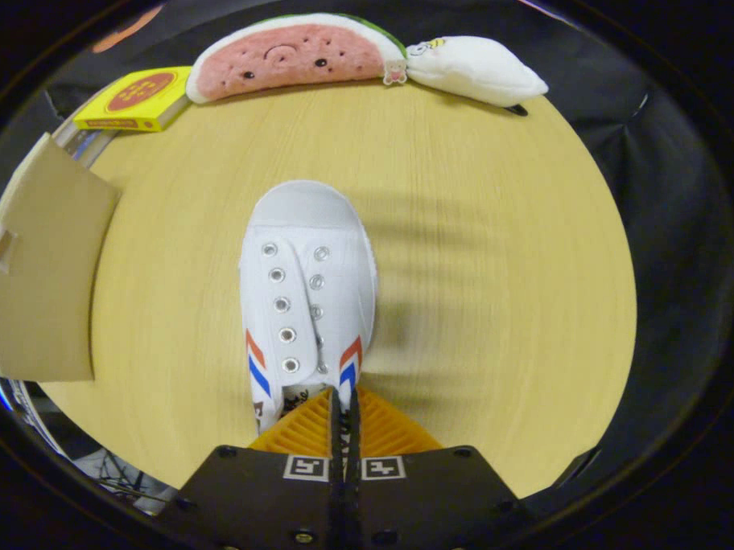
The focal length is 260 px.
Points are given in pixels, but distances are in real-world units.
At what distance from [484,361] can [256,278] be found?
0.164m

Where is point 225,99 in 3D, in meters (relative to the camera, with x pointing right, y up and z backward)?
(-0.197, 0.293, -0.242)

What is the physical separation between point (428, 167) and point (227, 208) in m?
0.182

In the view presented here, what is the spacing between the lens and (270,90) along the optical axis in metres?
0.246

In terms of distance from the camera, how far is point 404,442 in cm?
8.2

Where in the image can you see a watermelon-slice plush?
(293, 57)

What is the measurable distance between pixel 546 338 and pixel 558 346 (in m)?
0.019

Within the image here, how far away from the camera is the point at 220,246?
0.179 meters

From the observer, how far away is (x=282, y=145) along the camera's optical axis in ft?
0.702

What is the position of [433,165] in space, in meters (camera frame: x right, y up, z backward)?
(0.063, 0.116, -0.214)

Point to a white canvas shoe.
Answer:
[307,290]

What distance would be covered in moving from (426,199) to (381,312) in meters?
0.112

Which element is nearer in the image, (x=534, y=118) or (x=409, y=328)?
(x=409, y=328)

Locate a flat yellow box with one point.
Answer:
(138, 100)

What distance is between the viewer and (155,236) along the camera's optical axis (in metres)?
0.178

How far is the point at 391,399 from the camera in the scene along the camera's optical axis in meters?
0.153

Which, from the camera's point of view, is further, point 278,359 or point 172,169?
point 172,169

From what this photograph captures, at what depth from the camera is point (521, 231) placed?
200mm

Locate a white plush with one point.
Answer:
(477, 70)

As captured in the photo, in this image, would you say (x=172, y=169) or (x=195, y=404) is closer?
(x=195, y=404)

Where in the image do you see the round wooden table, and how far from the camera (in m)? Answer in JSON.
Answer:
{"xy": [490, 303], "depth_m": 0.178}

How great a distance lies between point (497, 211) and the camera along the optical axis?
204 millimetres
